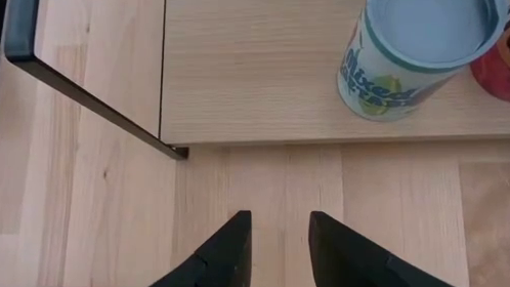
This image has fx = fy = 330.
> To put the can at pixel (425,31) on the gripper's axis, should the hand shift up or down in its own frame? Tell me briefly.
Move the gripper up.
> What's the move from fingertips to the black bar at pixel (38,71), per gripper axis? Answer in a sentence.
Your fingertips get to the black bar at pixel (38,71) if you move the hand 9.0 cm left, 4.9 cm up and 3.4 cm forward.
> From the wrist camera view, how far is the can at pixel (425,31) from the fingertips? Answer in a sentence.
Measured at the fingertips, my distance to the can at pixel (425,31) is 12.7 cm.
